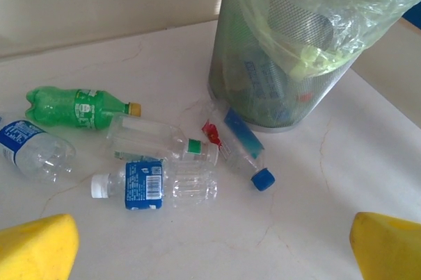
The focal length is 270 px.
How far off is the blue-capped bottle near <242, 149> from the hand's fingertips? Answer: 347 millimeters
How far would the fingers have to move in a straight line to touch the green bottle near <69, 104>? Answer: 367 millimeters
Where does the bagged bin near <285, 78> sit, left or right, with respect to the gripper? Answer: Right
